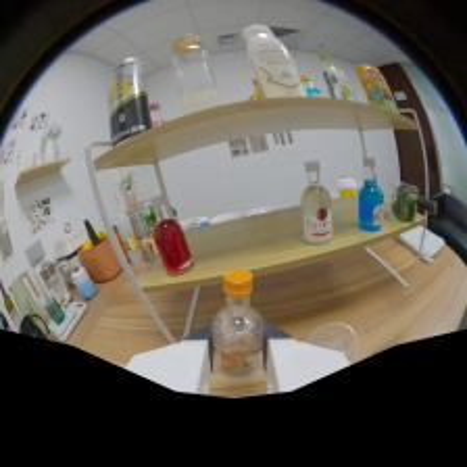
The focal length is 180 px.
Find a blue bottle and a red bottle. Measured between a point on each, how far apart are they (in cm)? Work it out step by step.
Blue bottle: pixel (370, 197), depth ≈ 18.1 cm
Red bottle: pixel (169, 236), depth ≈ 20.2 cm
Gap in the image plane ≈ 25.4 cm
Depth gap = 20.2 - 18.1 = 2.1 cm
Straight-line distance = √(gap in the image plane² + depth gap²) = √(25.4² + 2.1²) = 25.5 cm
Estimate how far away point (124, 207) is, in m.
1.279
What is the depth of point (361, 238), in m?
0.189
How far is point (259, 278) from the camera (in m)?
0.435
